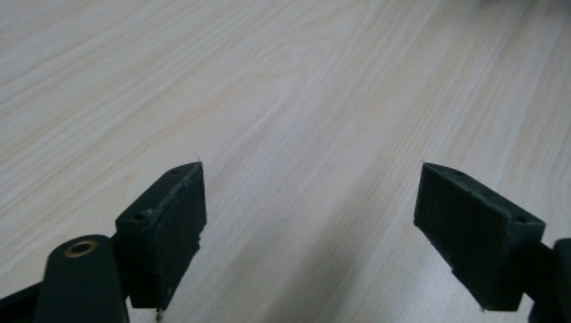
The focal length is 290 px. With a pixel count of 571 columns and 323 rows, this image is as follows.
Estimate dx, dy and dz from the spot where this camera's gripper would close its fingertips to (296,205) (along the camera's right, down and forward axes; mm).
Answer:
(-4, 14, 28)

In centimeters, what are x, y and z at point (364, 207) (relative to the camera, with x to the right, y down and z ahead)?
(3.8, 2.2, 14.2)

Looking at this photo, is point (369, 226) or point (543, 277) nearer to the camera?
point (543, 277)

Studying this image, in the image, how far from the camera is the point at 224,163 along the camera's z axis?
153 mm

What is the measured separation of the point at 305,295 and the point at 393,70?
145mm

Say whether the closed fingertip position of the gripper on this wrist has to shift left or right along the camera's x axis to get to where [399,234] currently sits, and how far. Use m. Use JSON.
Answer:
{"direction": "right", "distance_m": 0.043}

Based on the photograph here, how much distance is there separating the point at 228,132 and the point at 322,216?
2.70 inches

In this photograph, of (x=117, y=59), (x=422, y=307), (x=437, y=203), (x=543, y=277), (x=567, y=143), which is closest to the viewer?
(x=543, y=277)

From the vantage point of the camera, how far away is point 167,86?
178 mm

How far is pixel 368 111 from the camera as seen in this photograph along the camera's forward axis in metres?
0.171

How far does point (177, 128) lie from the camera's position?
6.42 inches

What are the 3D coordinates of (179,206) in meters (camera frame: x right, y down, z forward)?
(-0.028, 0.012, 0.077)

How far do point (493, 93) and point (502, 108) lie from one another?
0.039 feet

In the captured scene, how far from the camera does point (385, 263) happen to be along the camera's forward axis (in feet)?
0.424

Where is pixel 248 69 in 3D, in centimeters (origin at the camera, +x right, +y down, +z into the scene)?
(-2.4, -5.9, 18.6)

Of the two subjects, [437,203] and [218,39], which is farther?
[218,39]

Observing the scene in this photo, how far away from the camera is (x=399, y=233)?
0.136m

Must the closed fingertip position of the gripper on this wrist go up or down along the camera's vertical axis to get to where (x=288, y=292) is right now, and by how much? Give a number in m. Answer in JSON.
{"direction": "down", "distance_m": 0.048}

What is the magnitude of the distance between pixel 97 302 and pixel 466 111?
19.3 cm

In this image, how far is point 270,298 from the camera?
0.122m

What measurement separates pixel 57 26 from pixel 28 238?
15.8 cm

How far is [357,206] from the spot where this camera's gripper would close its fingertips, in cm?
4.1

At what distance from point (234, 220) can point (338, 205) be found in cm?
5.0

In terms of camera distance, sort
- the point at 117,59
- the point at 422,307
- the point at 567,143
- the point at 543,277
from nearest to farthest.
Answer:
the point at 543,277 < the point at 422,307 < the point at 567,143 < the point at 117,59

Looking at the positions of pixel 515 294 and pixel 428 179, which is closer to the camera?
pixel 515 294

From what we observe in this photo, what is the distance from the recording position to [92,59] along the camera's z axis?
0.620 ft

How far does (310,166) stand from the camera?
15.2cm
